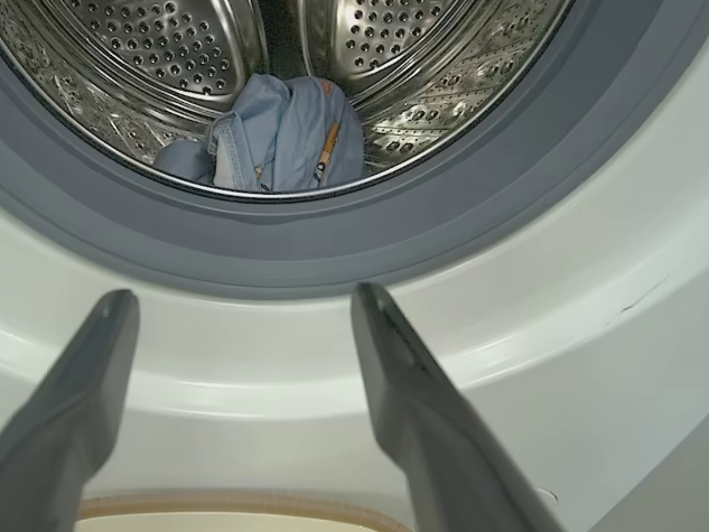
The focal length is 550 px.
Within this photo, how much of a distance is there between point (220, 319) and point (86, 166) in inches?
4.03

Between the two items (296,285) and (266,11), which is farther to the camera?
(266,11)

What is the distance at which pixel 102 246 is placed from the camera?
0.239m

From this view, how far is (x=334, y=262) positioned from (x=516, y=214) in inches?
3.44

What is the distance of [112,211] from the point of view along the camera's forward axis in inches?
9.41

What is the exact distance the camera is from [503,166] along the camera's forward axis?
26.3 cm

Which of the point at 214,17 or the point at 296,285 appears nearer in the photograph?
the point at 296,285

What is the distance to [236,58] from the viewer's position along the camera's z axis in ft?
1.660

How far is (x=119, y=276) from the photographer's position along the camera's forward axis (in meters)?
0.254

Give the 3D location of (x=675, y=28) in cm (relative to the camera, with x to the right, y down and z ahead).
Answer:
(11.8, -8.8, 21.7)

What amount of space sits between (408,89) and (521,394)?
1.061 feet

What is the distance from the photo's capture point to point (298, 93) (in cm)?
38.1

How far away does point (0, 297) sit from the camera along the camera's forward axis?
0.806ft

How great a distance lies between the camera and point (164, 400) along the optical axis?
302mm

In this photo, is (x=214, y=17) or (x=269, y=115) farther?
(x=214, y=17)

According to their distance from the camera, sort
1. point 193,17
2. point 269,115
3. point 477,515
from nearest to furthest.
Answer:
1. point 477,515
2. point 269,115
3. point 193,17

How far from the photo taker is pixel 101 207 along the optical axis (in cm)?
23.4

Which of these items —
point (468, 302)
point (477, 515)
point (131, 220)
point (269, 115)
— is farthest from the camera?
point (269, 115)

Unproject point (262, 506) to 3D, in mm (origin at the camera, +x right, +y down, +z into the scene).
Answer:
(-61, 156, 370)

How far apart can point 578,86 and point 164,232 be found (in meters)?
0.194

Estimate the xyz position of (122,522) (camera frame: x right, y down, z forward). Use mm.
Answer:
(-148, 165, 350)

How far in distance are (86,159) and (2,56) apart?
0.060 meters

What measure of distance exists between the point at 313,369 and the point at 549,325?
0.127 meters
